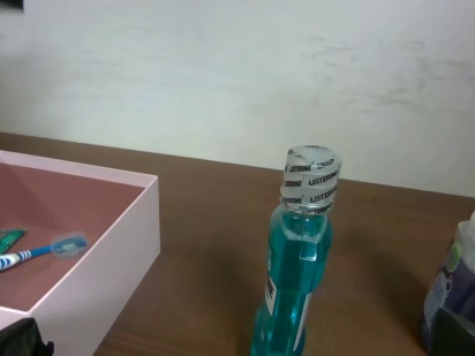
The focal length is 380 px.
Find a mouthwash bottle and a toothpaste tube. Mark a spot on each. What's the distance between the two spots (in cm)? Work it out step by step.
Mouthwash bottle: pixel (300, 236), depth: about 21.3 cm
Toothpaste tube: pixel (10, 237), depth: about 39.8 cm
Offset across the image: about 27.1 cm
Depth offset = 39.8 - 21.3 = 18.5 cm
Straight-line distance = sqrt(offset across the image^2 + depth offset^2) = sqrt(27.1^2 + 18.5^2) = 32.8 cm
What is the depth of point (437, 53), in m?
0.503
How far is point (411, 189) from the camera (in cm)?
59.9
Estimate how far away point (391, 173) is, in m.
0.594
